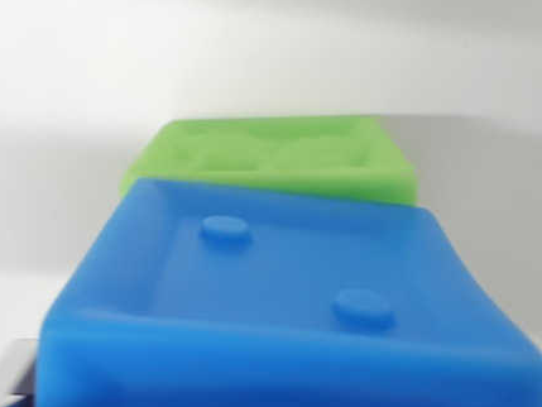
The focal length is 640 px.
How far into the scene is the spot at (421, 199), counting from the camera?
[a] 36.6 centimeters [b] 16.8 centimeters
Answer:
[b]
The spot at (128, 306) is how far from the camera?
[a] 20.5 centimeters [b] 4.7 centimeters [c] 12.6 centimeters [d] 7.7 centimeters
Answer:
[d]
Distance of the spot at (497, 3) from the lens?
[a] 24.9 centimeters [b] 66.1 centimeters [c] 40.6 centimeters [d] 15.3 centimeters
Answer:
[d]
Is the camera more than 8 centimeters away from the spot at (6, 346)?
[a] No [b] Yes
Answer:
[b]
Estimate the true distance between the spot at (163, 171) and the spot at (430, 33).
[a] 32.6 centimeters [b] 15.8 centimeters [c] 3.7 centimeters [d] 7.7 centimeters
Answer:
[d]
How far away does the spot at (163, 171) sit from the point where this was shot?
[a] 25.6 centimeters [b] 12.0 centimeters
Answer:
[b]
